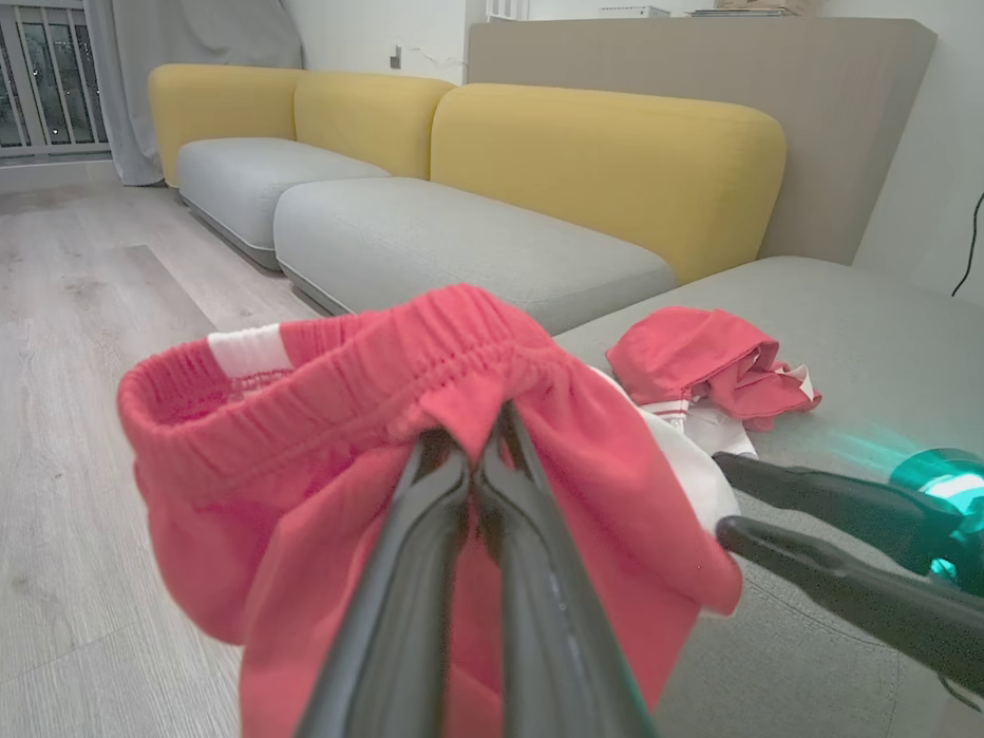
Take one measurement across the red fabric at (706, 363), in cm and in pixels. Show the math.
Physical size ≈ 19.6 cm
Edges: (617, 344), (799, 384)
Size in pixels = √((799 − 617)² + (384 − 344)²) = 186 px
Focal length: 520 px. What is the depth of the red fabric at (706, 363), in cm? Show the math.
Depth = focal length × physical size ÷ size in pixels = 520 × 19.6 ÷ 186 = 54.8 cm
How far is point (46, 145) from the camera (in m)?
2.807
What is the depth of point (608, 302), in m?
1.048
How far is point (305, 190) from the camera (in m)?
1.558
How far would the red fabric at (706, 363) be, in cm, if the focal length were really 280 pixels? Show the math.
Depth = focal length × physical size ÷ size in pixels = 280 × 19.6 ÷ 186 = 29.5 cm
